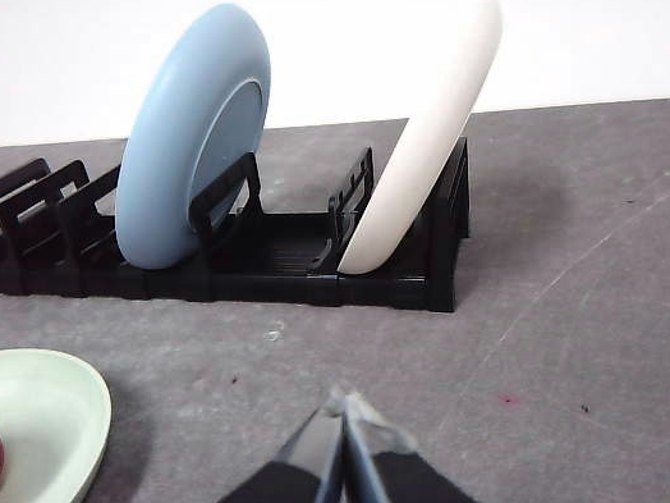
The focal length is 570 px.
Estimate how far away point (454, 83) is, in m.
0.285
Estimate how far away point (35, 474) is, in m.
0.304
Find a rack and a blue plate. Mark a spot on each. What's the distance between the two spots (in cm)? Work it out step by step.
Rack: at (67, 223), depth ≈ 43.8 cm
Blue plate: at (200, 119), depth ≈ 35.2 cm
Offset across the image ≈ 13.2 cm
Depth offset = 43.8 - 35.2 = 8.6 cm
Distance = sqrt(offset across the image^2 + depth offset^2) = sqrt(13.2^2 + 8.6^2) = 15.8 cm
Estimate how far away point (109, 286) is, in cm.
45.2
